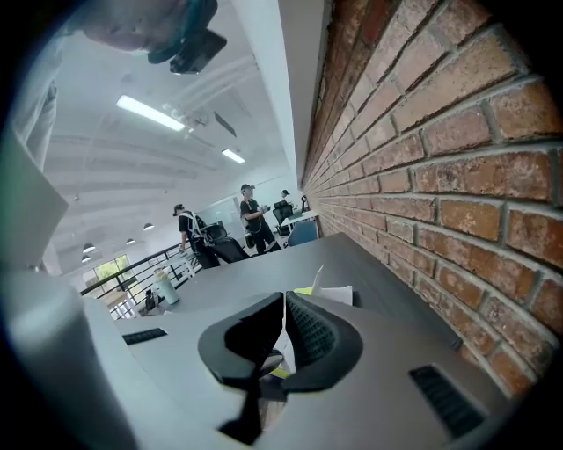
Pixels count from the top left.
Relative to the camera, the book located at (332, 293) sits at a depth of 34.2 cm.
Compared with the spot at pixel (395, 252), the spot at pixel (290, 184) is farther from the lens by 430.1 cm.
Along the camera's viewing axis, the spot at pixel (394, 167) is 24.0 cm out.
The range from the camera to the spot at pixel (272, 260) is 80.0 cm.
